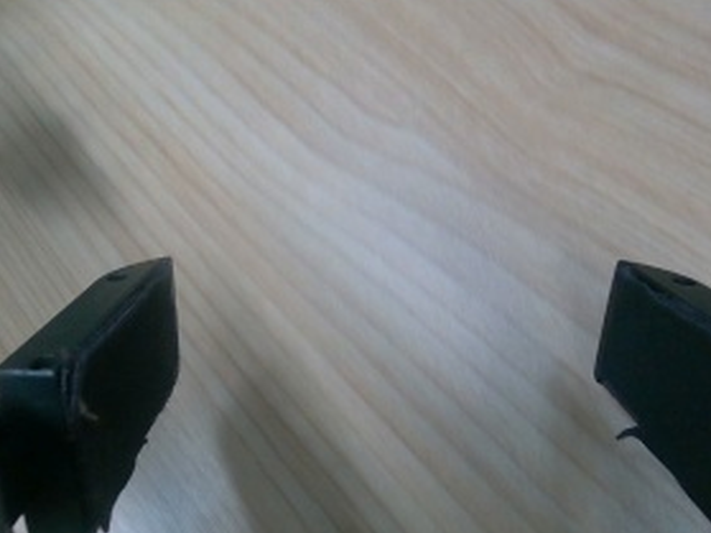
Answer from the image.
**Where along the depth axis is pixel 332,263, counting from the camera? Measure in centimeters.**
12.9 cm

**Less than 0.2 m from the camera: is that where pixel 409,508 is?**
Yes

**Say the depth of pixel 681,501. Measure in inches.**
4.0 in

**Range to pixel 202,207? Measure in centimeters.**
13.9 cm

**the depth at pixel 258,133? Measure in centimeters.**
15.0 cm

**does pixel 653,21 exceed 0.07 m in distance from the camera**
Yes

